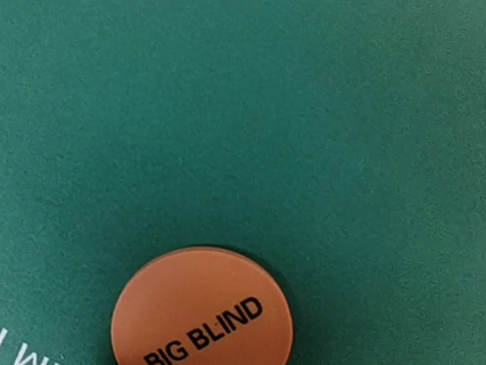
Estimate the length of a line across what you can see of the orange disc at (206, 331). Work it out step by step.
Real span ≈ 4.8 cm
Edge pixels: (112, 331), (291, 331)
Span in the image = 291 - 112 = 179 px
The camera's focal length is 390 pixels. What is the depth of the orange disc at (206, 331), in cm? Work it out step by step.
Depth = focal length * real span / span in the image = 390 * 4.8 / 179 = 10.5 cm
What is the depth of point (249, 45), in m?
0.095
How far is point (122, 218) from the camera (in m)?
0.100
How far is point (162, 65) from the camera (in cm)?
9.5
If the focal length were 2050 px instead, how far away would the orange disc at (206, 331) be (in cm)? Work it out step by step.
Depth = focal length * real span / span in the image = 2050 * 4.8 / 179 = 55.0 cm
